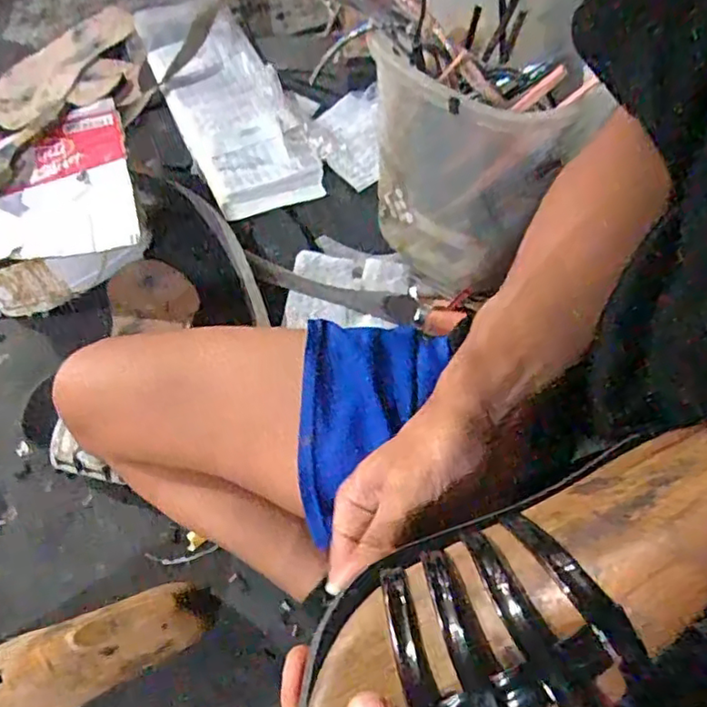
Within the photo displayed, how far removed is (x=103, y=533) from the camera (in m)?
0.548

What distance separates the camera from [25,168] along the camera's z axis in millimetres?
621

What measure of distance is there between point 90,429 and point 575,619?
396 millimetres

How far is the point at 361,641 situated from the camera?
0.206m

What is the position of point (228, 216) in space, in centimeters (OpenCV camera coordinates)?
(-14.5, -14.7, 70.3)

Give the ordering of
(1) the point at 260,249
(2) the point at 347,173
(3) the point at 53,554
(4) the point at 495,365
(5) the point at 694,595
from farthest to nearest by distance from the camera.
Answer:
(2) the point at 347,173 → (1) the point at 260,249 → (3) the point at 53,554 → (4) the point at 495,365 → (5) the point at 694,595

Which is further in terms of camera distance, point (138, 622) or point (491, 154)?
point (491, 154)

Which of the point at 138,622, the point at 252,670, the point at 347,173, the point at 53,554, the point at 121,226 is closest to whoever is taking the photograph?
the point at 138,622

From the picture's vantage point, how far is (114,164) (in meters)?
0.637

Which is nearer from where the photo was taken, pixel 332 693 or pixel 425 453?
pixel 332 693

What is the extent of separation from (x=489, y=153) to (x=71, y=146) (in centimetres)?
42.0

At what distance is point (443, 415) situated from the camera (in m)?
0.300

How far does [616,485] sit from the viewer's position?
233 mm

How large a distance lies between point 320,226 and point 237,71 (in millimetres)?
245

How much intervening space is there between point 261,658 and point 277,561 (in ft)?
0.335

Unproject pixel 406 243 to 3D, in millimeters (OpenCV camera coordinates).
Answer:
(51, -109, 679)

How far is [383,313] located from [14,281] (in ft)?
1.231

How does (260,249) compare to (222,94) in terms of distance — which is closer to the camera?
(260,249)

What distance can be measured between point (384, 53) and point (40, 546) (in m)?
0.537

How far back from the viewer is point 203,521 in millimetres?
469

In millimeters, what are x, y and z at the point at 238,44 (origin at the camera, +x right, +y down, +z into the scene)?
(-151, -378, 819)

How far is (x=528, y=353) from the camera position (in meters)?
0.343

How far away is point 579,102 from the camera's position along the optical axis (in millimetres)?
495
